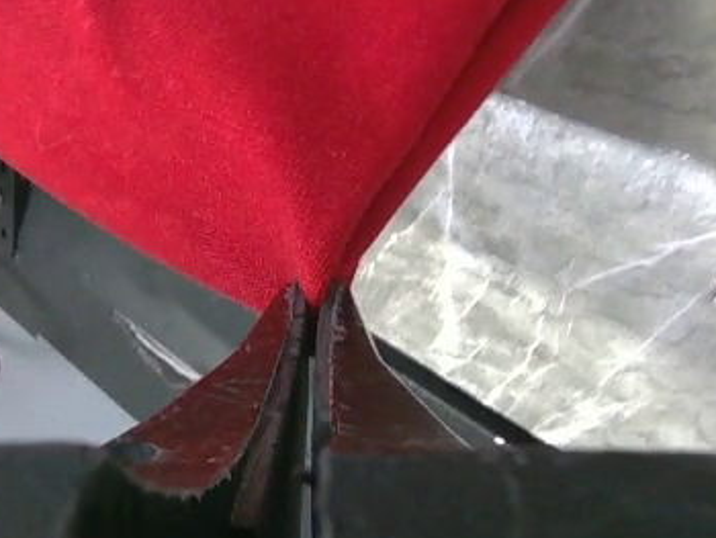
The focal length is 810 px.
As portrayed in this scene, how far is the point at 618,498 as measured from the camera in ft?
0.11

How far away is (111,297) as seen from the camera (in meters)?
0.40

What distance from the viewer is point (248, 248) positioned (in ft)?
0.52

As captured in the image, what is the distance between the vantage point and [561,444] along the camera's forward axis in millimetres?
256

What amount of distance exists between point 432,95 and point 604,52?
0.214 feet

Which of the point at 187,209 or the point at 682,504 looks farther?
the point at 187,209

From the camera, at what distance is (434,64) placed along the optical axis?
0.573ft

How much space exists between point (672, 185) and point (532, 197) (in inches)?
1.62

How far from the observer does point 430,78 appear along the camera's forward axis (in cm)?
17.4

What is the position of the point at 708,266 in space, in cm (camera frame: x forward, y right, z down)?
(21.0, 9.1, -0.1)

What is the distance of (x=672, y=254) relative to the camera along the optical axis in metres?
0.21

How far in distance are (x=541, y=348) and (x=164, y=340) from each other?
0.635 feet

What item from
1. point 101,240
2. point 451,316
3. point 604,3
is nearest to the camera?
point 604,3

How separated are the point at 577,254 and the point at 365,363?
0.14 meters

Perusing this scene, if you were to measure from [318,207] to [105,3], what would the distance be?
0.10 m

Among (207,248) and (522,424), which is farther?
(522,424)

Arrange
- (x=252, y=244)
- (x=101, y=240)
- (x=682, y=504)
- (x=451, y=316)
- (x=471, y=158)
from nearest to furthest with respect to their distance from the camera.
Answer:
(x=682, y=504) → (x=252, y=244) → (x=471, y=158) → (x=451, y=316) → (x=101, y=240)

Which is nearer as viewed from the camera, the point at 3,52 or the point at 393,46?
the point at 393,46

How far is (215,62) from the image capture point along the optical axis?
0.18 metres

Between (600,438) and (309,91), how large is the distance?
14.3cm

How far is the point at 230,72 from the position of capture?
178 mm

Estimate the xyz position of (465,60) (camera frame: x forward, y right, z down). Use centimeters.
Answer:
(17.6, 2.4, -4.6)

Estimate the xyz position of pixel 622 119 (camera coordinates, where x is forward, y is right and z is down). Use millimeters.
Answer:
(213, 71, -40)
